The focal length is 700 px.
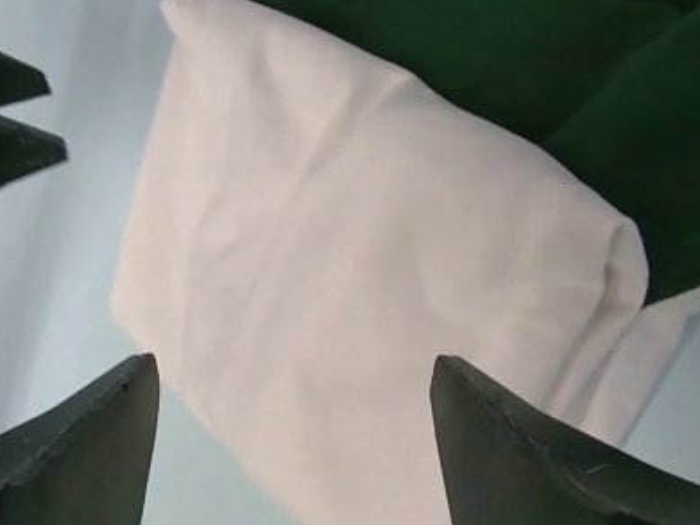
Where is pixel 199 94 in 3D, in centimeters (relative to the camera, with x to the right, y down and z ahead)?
(-7.7, -8.6, 34.5)

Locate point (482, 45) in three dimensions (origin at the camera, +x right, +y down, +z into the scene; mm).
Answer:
(48, -80, 260)

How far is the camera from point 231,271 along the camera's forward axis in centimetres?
33.2

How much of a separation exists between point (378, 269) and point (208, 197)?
0.122 meters

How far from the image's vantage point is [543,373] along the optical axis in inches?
8.93

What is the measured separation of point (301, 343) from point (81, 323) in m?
0.260

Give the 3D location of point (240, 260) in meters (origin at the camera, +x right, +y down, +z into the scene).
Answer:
(-0.053, -0.001, 0.328)

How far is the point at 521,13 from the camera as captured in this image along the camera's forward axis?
0.252m

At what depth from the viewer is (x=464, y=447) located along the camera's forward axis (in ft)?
0.405

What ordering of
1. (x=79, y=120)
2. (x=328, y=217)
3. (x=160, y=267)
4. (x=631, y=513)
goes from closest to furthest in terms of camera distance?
1. (x=631, y=513)
2. (x=328, y=217)
3. (x=160, y=267)
4. (x=79, y=120)

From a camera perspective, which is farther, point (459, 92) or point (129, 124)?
point (129, 124)

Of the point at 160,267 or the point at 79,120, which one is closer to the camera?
the point at 160,267

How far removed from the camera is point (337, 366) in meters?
0.279

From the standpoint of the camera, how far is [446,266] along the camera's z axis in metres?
0.247

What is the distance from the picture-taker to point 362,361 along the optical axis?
27.2cm

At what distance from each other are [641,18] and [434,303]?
11.4 centimetres

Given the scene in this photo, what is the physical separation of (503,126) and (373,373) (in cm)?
10.5

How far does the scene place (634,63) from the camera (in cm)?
22.0

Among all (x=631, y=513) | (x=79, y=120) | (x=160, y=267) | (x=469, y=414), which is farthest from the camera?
(x=79, y=120)

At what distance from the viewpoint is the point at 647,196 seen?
215 millimetres

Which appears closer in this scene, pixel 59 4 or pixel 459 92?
pixel 459 92

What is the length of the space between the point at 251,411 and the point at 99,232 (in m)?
0.224

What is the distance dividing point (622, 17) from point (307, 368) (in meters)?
0.175
